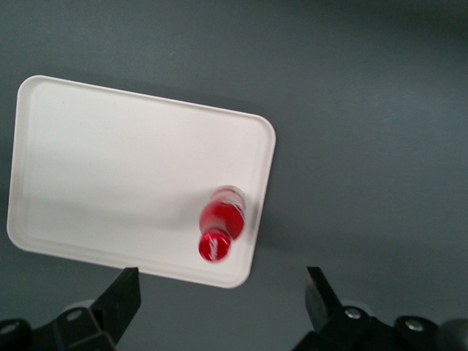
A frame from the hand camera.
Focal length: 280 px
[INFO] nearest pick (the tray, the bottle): bottle
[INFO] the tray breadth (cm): 27.0
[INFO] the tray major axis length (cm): 38.7
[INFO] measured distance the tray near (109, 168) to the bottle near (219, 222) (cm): 23.4
